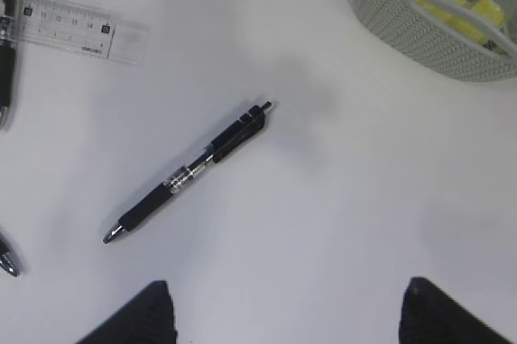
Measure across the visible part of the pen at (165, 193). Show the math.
True size ≈ 15.0 cm
Edges: (106, 243), (272, 105)
Apparent size = √((272 - 106)² + (243 - 105)²) = 216 px
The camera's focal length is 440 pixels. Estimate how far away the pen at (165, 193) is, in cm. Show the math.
Distance from the camera = focal length × true size / apparent size = 440 × 15.0 / 216 = 30.6 cm
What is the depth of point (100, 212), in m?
0.302
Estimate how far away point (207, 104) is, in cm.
31.5
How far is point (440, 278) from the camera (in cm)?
34.3
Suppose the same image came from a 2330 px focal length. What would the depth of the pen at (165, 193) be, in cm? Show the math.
Distance from the camera = focal length × true size / apparent size = 2330 × 15.0 / 216 = 161.8 cm
